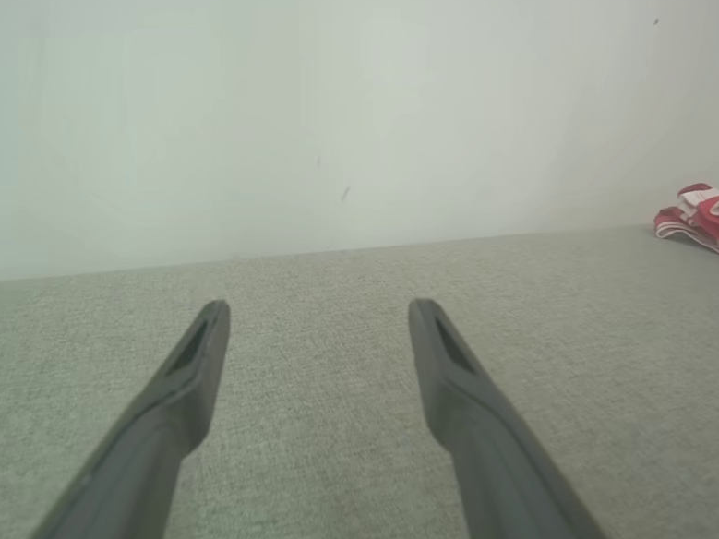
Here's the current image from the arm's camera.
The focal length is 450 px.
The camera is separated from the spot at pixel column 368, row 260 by 13.0 inches.
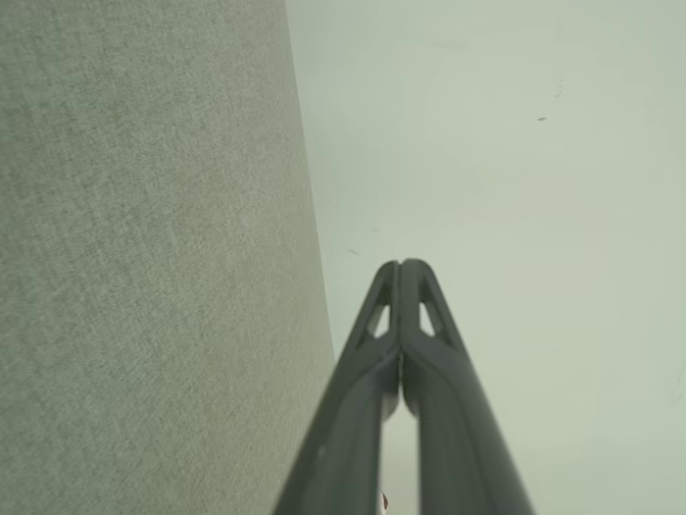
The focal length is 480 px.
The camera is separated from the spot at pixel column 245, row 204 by 13.3 inches.
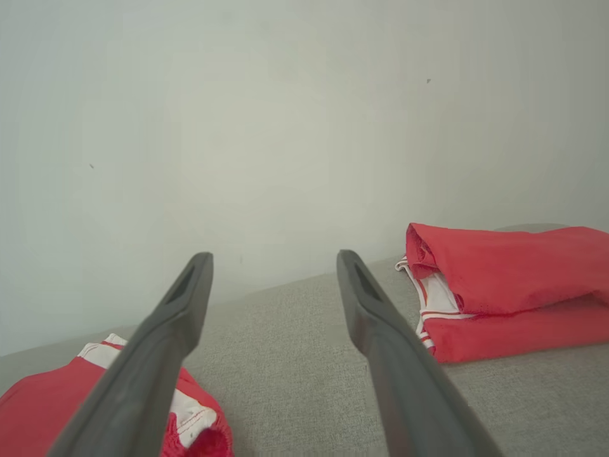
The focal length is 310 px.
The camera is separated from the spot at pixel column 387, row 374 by 2.6 inches.
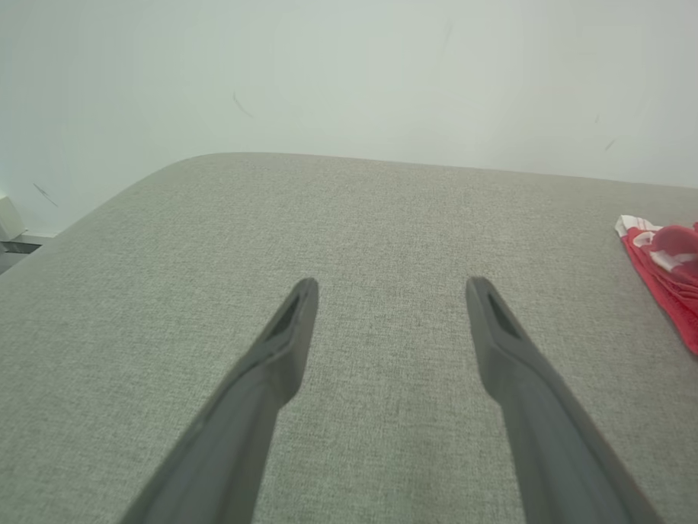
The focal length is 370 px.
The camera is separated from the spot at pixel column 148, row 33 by 23.5 inches.
